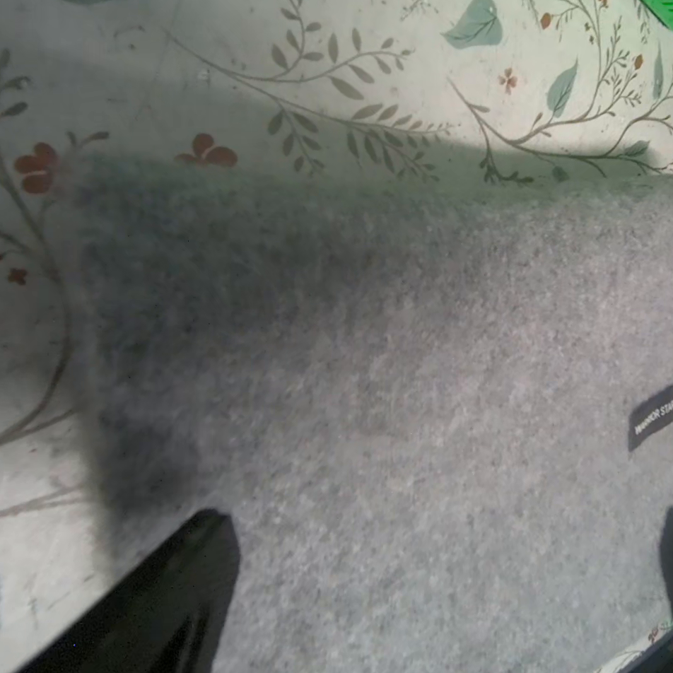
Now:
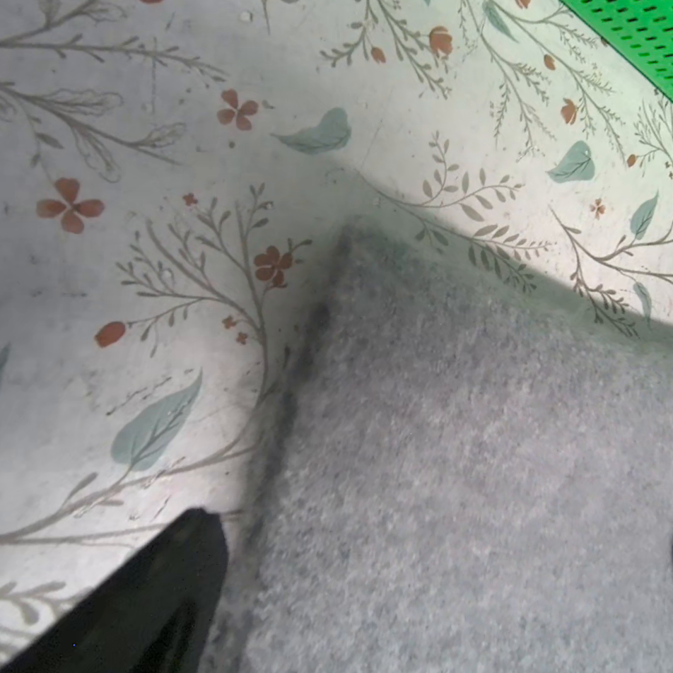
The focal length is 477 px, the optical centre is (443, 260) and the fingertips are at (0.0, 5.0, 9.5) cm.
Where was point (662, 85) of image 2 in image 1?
out of view
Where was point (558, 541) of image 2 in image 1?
[490, 434]
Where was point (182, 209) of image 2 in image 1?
out of view
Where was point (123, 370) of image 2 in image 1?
out of view
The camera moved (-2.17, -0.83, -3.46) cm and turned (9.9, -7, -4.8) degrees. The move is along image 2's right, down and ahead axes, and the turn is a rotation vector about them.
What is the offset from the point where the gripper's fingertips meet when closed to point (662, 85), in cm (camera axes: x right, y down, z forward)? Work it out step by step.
Match in image 1: out of view, so can't triangulate
Depth by eye ≈ 25.7 cm
Right of the camera ≈ 11.8 cm
Down from the camera ≈ -8.8 cm
From the fingertips = (right, down, depth) - fingertips = (11.8, -8.8, 25.7) - (0.0, 5.0, 9.5) = (11.8, -13.8, 16.2) cm
Between the fingers? no
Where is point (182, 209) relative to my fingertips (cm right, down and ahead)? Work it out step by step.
Match in image 1: out of view, so can't triangulate
Depth by eye ≈ 15.0 cm
Right of the camera = (x - centre x) · depth / focal length = (182 - 443) · 15.0 / 477 = -8.2 cm
Down from the camera = (y - centre y) · depth / focal length = (209 - 260) · 15.0 / 477 = -1.6 cm
From the fingertips = (right, down, depth) - fingertips = (-8.2, -1.6, 15.0) - (0.0, 5.0, 9.5) = (-8.2, -6.6, 5.5) cm
Between the fingers? no
